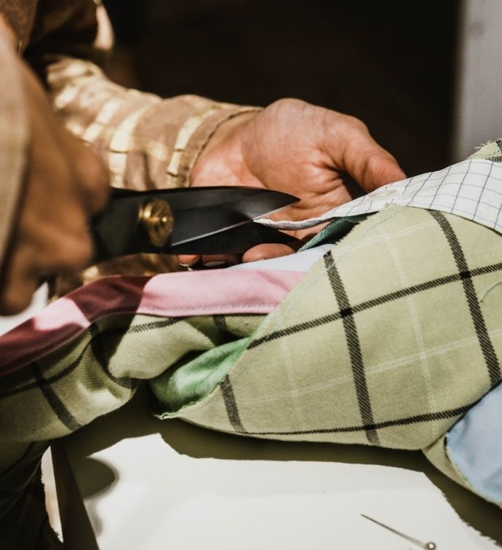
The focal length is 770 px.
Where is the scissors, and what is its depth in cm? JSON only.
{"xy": [186, 221], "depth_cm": 42.9}
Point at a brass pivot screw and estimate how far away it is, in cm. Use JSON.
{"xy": [156, 221], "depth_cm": 41.0}
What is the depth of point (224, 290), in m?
0.409
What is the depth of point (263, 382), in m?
0.408
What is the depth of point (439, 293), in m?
0.405
